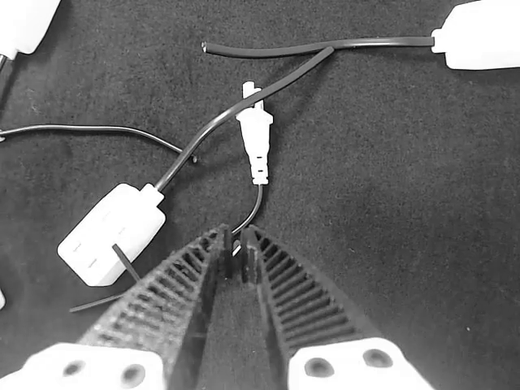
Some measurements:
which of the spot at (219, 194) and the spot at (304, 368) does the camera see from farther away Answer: the spot at (219, 194)
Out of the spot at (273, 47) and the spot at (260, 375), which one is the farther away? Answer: The spot at (273, 47) is further.
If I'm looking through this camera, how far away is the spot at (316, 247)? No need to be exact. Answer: The depth is 7 inches.
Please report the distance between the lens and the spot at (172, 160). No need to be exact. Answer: I'd say 8 inches.
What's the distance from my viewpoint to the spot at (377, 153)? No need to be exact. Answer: Its depth is about 8 inches.
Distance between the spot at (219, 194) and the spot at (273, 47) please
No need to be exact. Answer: roughly 4 inches
